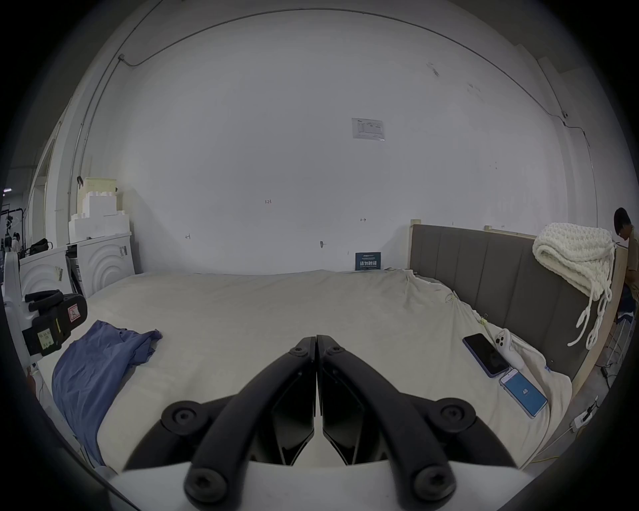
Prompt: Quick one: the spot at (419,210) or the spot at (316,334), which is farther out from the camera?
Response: the spot at (419,210)

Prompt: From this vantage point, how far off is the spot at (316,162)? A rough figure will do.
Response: 111 cm

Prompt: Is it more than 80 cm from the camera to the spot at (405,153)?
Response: yes

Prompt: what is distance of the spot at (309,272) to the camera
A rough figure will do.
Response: 119 cm

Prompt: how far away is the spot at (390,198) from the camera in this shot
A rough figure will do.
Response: 117 cm

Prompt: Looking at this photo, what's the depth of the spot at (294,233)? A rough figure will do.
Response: 119 cm

